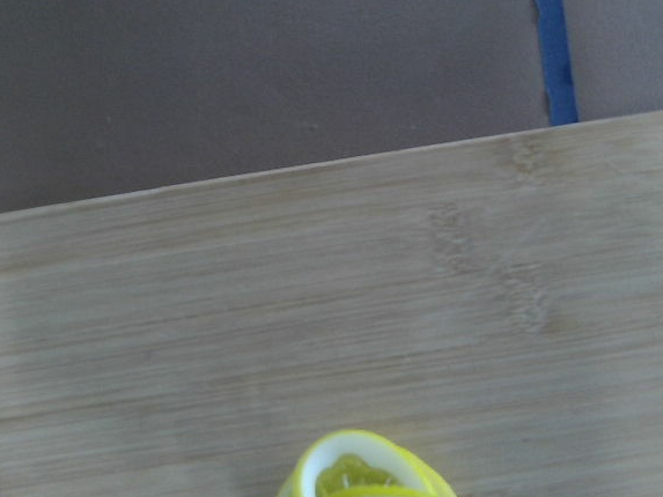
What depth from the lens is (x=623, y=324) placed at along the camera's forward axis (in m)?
0.179

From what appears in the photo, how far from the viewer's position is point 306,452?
178 millimetres

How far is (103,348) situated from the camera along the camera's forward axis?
179 millimetres

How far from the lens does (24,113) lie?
194 millimetres

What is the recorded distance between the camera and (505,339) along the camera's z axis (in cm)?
17.9

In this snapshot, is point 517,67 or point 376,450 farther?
point 517,67

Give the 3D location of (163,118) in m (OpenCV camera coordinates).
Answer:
(-0.061, -0.048, 0.195)

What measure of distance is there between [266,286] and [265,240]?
15 mm

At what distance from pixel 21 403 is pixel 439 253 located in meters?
0.149

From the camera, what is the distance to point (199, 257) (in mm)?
180

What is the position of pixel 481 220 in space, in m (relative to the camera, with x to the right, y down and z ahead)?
(0.050, -0.010, 0.180)

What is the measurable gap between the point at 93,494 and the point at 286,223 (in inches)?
4.38

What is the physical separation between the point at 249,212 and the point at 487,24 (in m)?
0.110

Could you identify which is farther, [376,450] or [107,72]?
[107,72]

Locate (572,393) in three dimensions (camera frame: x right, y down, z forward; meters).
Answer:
(0.080, 0.048, 0.178)

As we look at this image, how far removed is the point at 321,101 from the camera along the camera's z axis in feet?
0.640

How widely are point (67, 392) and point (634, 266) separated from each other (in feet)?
0.639

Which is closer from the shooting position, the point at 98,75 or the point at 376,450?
the point at 376,450

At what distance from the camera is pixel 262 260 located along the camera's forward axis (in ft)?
0.590

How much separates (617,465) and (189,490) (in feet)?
0.469

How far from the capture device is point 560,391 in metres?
0.179
